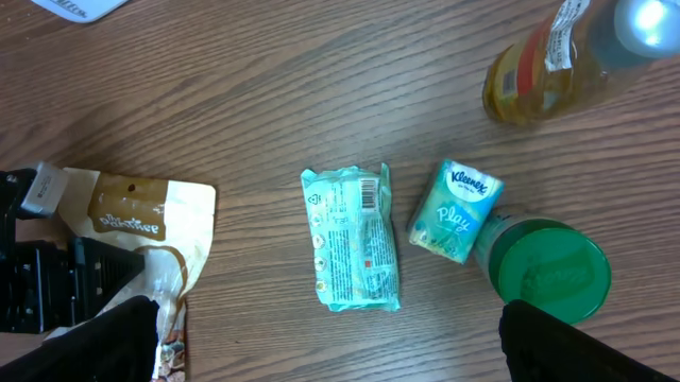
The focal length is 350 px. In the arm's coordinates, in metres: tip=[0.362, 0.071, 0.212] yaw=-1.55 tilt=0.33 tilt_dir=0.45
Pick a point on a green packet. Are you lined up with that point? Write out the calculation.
Green packet: pixel (347, 192)
Where the gripper would land: (371, 202)
Gap right in the image ≈ -0.020 m
Gap up in the image ≈ 0.007 m
Image right, in the arm's axes = (cos(yaw), sin(yaw)) = (cos(-1.55), sin(-1.55)) = (0.021, -1.000)
Image up, in the arm's axes = (-sin(yaw), cos(yaw)) = (1.000, 0.021)
Move = gap right * image right + gap up * image up = -0.020 * (0.021, -1.000) + 0.007 * (1.000, 0.021) = (0.007, 0.020) m
New position = tip + move = (0.362, 0.071) + (0.007, 0.020) = (0.369, 0.091) m
Distance to move = sqrt(0.007^2 + 0.020^2) = 0.021 m
Lined up (within 0.02 m)? 0.021 >= 0.02, so no
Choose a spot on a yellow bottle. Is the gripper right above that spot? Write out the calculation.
Yellow bottle: pixel (591, 48)
Where the gripper would land: (371, 202)
Gap right in the image ≈ 0.098 m
Gap up in the image ≈ 0.088 m
Image right, in the arm's axes = (cos(yaw), sin(yaw)) = (cos(-1.55), sin(-1.55)) = (0.021, -1.000)
Image up, in the arm's axes = (-sin(yaw), cos(yaw)) = (1.000, 0.021)
Move = gap right * image right + gap up * image up = 0.098 * (0.021, -1.000) + 0.088 * (1.000, 0.021) = (0.090, -0.096) m
New position = tip + move = (0.362, 0.071) + (0.090, -0.096) = (0.452, -0.025) m
Distance to move = sqrt(0.090^2 + (-0.096)^2) = 0.132 m
Lined up (within 0.02 m)? 0.132 >= 0.02, so no
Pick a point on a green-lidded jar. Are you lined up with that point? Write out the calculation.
Green-lidded jar: pixel (544, 264)
Where the gripper would land: (371, 202)
Gap right in the image ≈ 0.111 m
Gap up in the image ≈ -0.026 m
Image right, in the arm's axes = (cos(yaw), sin(yaw)) = (cos(-1.55), sin(-1.55)) = (0.021, -1.000)
Image up, in the arm's axes = (-sin(yaw), cos(yaw)) = (1.000, 0.021)
Move = gap right * image right + gap up * image up = 0.111 * (0.021, -1.000) + (-0.026) * (1.000, 0.021) = (-0.024, -0.112) m
New position = tip + move = (0.362, 0.071) + (-0.024, -0.112) = (0.338, -0.041) m
Distance to move = sqrt((-0.024)^2 + (-0.112)^2) = 0.115 m
Lined up (within 0.02 m)? 0.115 >= 0.02, so no
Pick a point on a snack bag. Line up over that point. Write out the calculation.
Snack bag: pixel (147, 215)
Where the gripper would land: (371, 202)
Gap right in the image ≈ -0.228 m
Gap up in the image ≈ -0.025 m
Image right, in the arm's axes = (cos(yaw), sin(yaw)) = (cos(-1.55), sin(-1.55)) = (0.021, -1.000)
Image up, in the arm's axes = (-sin(yaw), cos(yaw)) = (1.000, 0.021)
Move = gap right * image right + gap up * image up = -0.228 * (0.021, -1.000) + (-0.025) * (1.000, 0.021) = (-0.030, 0.227) m
New position = tip + move = (0.362, 0.071) + (-0.030, 0.227) = (0.332, 0.298) m
Distance to move = sqrt((-0.030)^2 + 0.227^2) = 0.229 m
Already lined up (within 0.02 m)? 0.229 >= 0.02, so no
